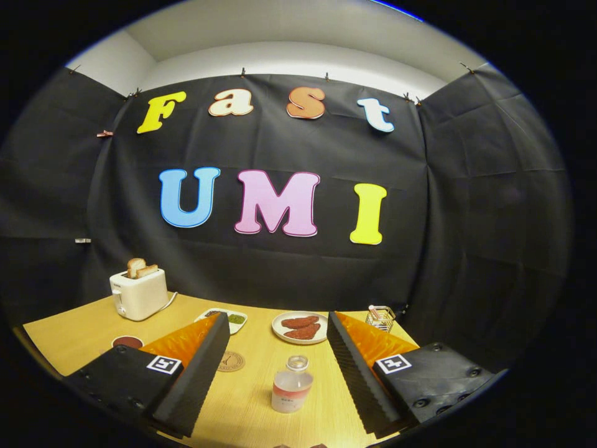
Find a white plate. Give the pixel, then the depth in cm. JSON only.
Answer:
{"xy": [280, 328], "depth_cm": 53.8}

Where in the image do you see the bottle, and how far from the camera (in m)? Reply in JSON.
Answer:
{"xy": [291, 384], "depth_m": 0.202}

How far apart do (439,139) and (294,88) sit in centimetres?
81.8

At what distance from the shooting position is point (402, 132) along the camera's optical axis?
0.881 metres

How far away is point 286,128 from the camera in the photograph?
842 millimetres

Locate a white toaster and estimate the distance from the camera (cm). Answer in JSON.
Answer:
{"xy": [138, 294], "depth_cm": 44.8}

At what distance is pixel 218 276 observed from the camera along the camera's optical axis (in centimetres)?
80.8

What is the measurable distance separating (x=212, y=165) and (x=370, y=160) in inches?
28.28

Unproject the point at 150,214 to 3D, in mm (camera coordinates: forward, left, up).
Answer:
(799, 715, 59)

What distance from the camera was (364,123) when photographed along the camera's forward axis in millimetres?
868

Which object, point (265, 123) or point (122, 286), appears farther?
point (265, 123)

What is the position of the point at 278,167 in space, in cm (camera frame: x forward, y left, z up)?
(83.5, 8.0, 27.5)

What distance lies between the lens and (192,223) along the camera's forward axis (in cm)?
80.9

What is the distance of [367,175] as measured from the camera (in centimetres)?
85.5

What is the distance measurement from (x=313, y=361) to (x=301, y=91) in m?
1.267

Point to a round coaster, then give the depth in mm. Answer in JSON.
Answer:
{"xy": [231, 361], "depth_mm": 352}

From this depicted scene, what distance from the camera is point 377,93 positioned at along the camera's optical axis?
2.913ft

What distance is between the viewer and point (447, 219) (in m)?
0.764

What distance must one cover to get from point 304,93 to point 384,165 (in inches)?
23.18

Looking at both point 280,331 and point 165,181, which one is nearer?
point 280,331

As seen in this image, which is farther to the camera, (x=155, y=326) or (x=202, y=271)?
(x=202, y=271)

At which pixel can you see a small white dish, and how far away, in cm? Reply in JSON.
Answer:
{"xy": [235, 319], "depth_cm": 57.2}

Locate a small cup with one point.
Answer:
(127, 341)
